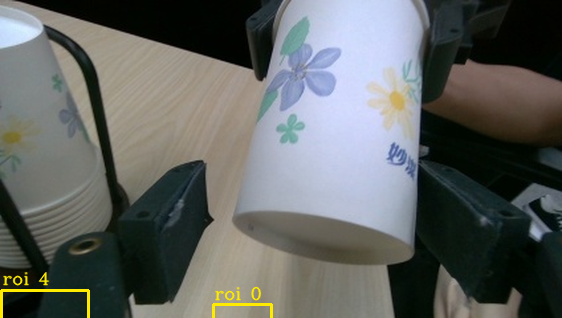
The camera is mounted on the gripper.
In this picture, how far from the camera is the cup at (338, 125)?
7.8 centimeters.
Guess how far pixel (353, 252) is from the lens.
9.2 centimeters.
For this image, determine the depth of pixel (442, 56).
9.5 centimeters.
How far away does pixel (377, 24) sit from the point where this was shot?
9.0 centimeters.
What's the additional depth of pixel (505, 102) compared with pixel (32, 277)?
15.7 centimeters.
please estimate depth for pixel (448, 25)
10.1 centimeters.
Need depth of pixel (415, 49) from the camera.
9.6 centimeters.
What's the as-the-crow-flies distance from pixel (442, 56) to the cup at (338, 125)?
4.9 centimeters.
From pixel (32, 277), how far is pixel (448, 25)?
24.6 centimeters.
